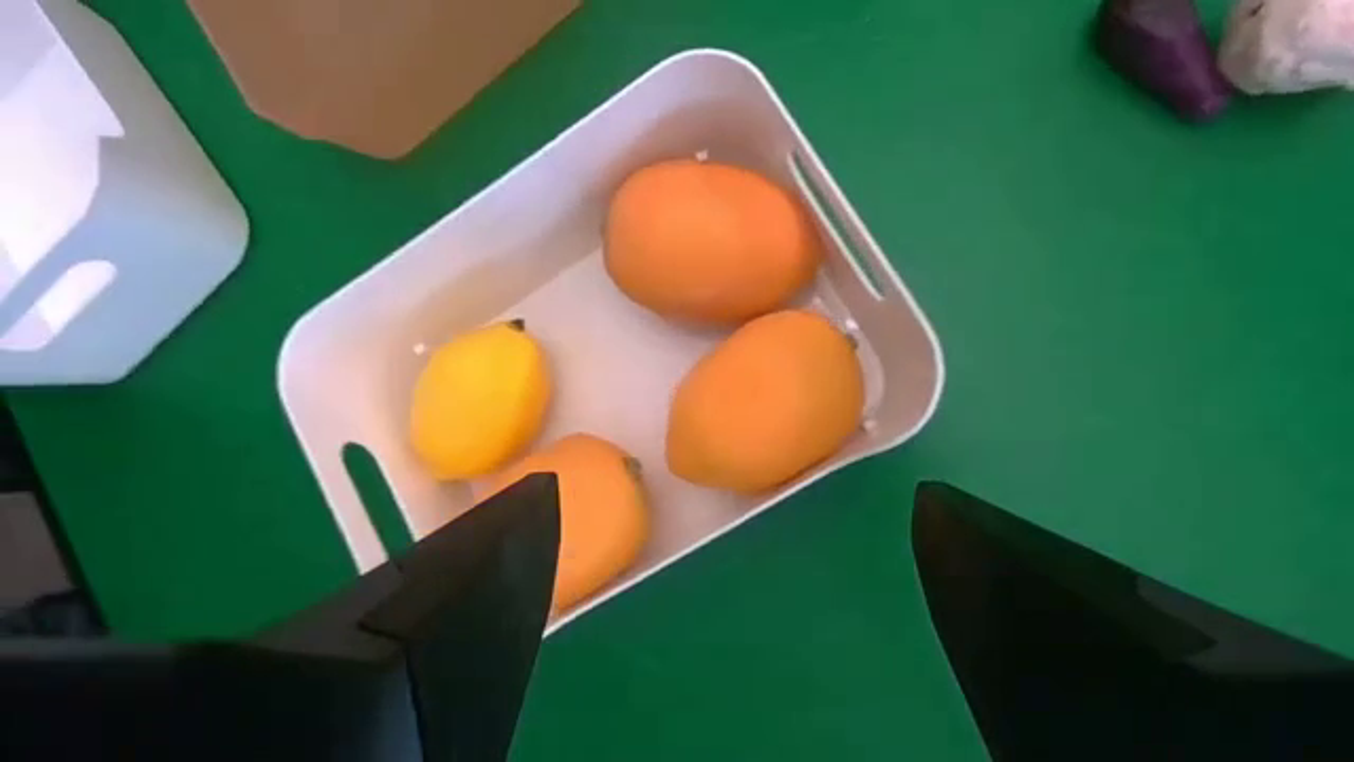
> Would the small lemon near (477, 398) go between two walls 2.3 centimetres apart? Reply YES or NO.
NO
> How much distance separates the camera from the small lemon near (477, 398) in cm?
about 26 centimetres
